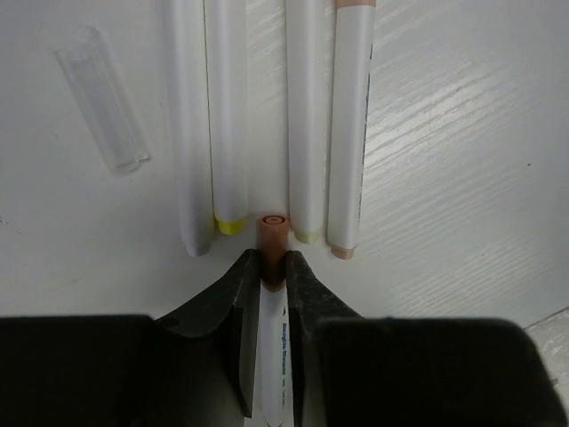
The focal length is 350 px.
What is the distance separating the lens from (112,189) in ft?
0.429

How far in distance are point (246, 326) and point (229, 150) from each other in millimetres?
63

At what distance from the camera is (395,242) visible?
15.5 centimetres

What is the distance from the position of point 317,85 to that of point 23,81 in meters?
0.097

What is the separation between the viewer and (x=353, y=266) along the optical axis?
0.158 m

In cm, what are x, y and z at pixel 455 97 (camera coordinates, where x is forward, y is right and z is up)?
(13.1, 6.4, 4.6)

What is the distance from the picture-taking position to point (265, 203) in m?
0.140

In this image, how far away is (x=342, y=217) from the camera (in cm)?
13.7

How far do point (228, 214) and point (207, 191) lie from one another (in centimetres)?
1.2

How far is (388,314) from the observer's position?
172 mm

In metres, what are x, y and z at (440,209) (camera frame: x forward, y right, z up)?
(0.151, 0.067, 0.004)

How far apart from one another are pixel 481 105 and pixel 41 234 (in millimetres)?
179

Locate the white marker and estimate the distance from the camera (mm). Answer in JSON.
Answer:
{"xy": [273, 340], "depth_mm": 154}

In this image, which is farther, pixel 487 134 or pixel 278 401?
pixel 278 401

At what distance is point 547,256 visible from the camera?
0.556 ft

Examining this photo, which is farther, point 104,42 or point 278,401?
point 278,401

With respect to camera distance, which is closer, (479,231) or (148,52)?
(148,52)

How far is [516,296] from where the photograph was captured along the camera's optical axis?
0.178m
